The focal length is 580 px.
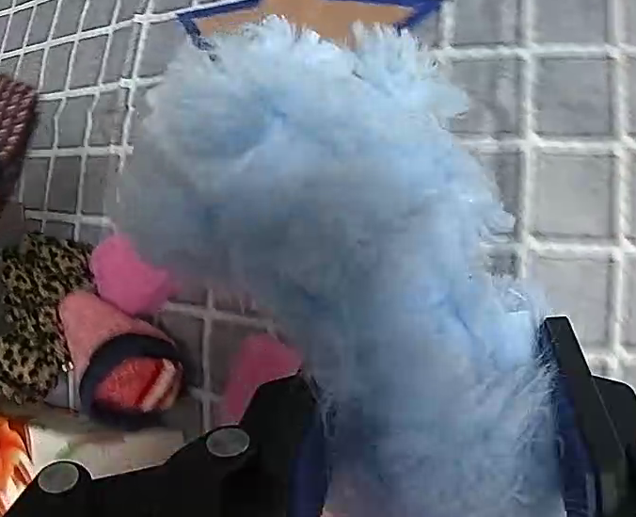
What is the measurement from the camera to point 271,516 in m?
0.07

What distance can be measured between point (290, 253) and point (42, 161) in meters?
0.34

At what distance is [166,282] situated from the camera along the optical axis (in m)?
0.29

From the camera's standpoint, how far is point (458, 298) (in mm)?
101

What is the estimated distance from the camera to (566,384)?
0.09 meters

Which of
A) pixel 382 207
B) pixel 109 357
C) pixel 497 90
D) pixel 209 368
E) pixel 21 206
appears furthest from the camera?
pixel 21 206

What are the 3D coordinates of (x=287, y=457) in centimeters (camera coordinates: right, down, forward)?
(-0.5, 3.0, 8.3)

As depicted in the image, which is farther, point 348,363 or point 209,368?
point 209,368

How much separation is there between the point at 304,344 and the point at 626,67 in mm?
186

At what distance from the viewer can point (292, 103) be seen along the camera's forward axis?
103 millimetres

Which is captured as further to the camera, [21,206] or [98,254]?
[21,206]

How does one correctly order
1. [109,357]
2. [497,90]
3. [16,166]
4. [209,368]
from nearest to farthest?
1. [16,166]
2. [497,90]
3. [109,357]
4. [209,368]

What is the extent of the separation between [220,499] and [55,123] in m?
0.36

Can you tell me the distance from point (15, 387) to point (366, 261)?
0.906 ft

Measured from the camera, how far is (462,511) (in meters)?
0.10

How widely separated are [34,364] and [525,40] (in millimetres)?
309

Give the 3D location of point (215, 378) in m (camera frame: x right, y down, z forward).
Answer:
(-0.053, 0.061, 0.288)

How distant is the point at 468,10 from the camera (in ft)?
0.78

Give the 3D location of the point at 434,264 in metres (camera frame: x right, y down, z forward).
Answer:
(0.020, 0.001, 0.099)

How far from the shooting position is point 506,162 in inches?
8.90

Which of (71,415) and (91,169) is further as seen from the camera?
(91,169)

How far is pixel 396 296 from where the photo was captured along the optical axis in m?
0.10

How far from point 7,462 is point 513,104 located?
0.32 meters
